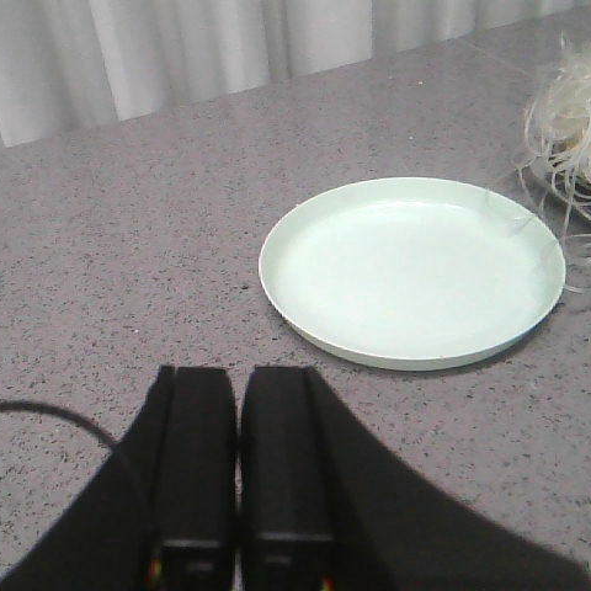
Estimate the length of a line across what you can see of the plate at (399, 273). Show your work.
True size ~ 18.1 cm
Edge pixels: (260, 273), (564, 273)
Size in the image = 564 - 260 = 304 px
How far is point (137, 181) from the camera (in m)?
0.56
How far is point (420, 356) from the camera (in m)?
0.34
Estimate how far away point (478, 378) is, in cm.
32.9
